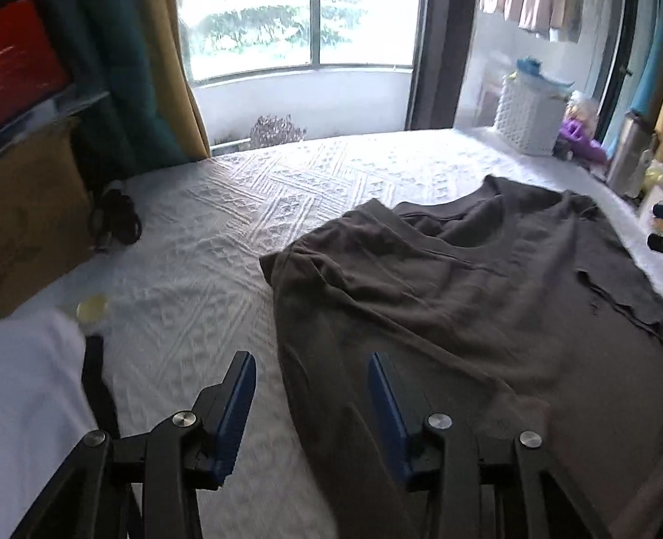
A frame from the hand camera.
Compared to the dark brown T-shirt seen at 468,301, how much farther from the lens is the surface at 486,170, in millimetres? 160
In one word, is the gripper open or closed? Open
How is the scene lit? Bright daylight comes through the window at the back, leaving the foreground fairly dim.
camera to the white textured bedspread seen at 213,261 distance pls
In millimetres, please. 239
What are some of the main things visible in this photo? Shirt, bedspread, window, curtains, cardboard box, white basket
